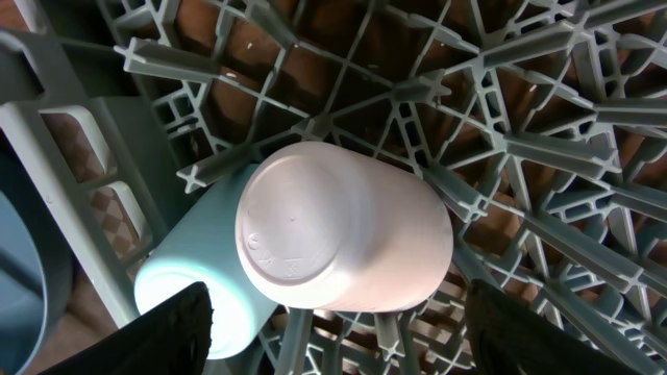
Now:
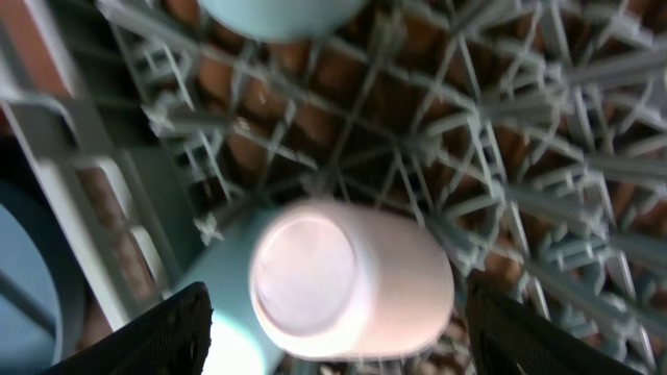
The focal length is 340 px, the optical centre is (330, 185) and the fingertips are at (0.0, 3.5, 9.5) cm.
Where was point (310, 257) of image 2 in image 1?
[299, 200]
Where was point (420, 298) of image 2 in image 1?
[418, 251]
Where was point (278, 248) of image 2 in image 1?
[264, 190]
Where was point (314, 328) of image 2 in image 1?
[303, 277]
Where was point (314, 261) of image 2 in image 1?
[302, 206]
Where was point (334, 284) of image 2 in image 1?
[324, 230]
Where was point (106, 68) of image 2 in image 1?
[73, 6]
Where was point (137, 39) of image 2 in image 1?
out of view
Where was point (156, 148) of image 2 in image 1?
[135, 97]
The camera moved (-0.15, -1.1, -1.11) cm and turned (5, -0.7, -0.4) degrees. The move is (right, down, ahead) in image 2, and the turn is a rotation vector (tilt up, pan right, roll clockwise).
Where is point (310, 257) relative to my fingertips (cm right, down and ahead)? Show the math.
In image 1: (299, 200)
Lens distortion: small
Corrected for the turn = (299, 200) rotated by (-5, 0.7, 0.4) degrees = (303, 230)
Shift in y = 230 - 257 = -27 px
Pixels from centre = 230 - 185 = 45 px
Depth = (focal length × move down - pixels from centre × move ahead) / shift = (340 × (-1.1) - 45 × (-1.11)) / (-27) = (-374 - (-49.95)) / (-27) = -324.05 / (-27) = 12.0 cm
Right of the camera = (x - centre x) × depth / focal length = (310 - 330) × 12.0 / 340 = -0.7 cm
Down from the camera = (y - centre y) × depth / focal length = (257 - 185) × 12.0 / 340 = 2.5 cm
Offset = (right, down, depth) - fingertips = (-0.7, 2.5, 12.0) - (0.0, 3.5, 9.5) = (-0.7, -1.0, 2.5) cm
Between the fingers? no
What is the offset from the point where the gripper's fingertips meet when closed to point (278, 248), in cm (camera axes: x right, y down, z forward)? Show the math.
In image 1: (264, 190)
Lens distortion: small
Corrected for the turn = (264, 190) rotated by (-5, 0.7, 0.4) degrees = (268, 219)
Shift in y = 219 - 248 = -29 px
Pixels from centre = 219 - 185 = 34 px
Depth = (focal length × move down - pixels from centre × move ahead) / shift = (340 × (-1.1) - 34 × (-1.11)) / (-29) = (-374 - (-37.74)) / (-29) = -336.26 / (-29) = 11.6 cm
Right of the camera = (x - centre x) × depth / focal length = (278 - 330) × 11.6 / 340 = -1.8 cm
Down from the camera = (y - centre y) × depth / focal length = (248 - 185) × 11.6 / 340 = 2.1 cm
Offset = (right, down, depth) - fingertips = (-1.8, 2.1, 11.6) - (0.0, 3.5, 9.5) = (-1.8, -1.4, 2.1) cm
Between the fingers? no
